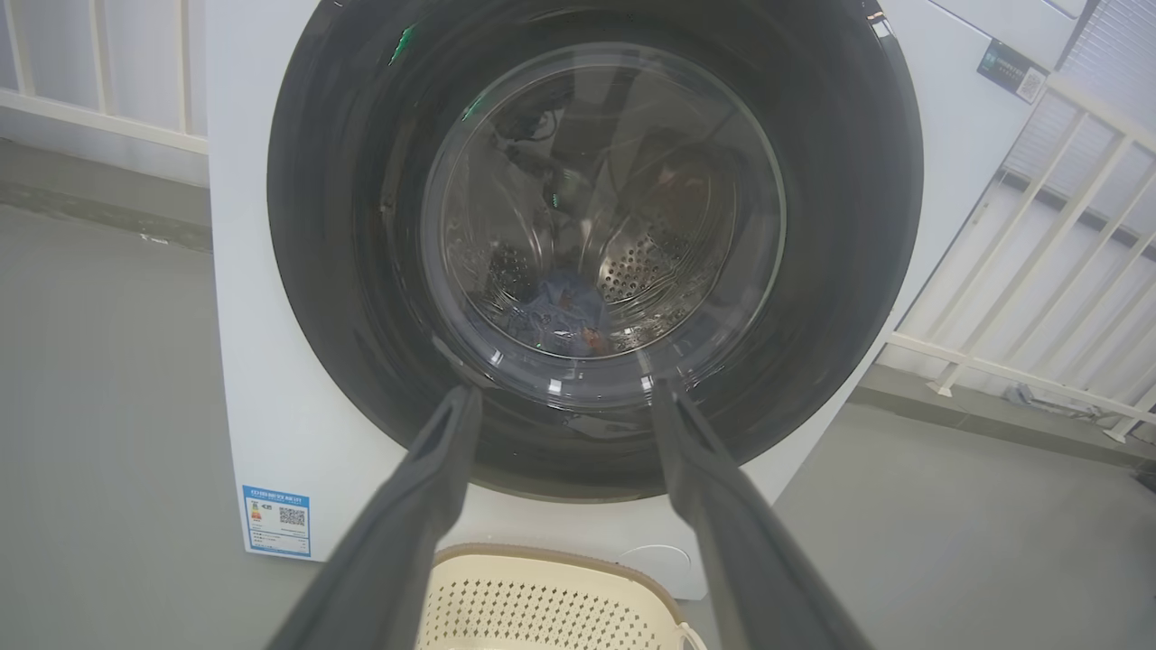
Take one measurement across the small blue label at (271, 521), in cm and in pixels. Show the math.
Real size ≈ 6.8 cm
Opposite edges: (246, 518), (310, 526)
Apparent size = √((310 - 246)² + (526 - 518)²) = 64 px
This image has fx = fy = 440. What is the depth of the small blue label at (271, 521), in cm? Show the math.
Distance from the camera = focal length · real size / apparent size = 440 · 6.8 / 64 = 46.8 cm
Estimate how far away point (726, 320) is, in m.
0.40
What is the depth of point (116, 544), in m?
0.45
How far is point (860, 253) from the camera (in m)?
0.33
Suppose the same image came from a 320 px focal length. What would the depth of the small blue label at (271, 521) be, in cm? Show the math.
Distance from the camera = focal length · real size / apparent size = 320 · 6.8 / 64 = 34.0 cm
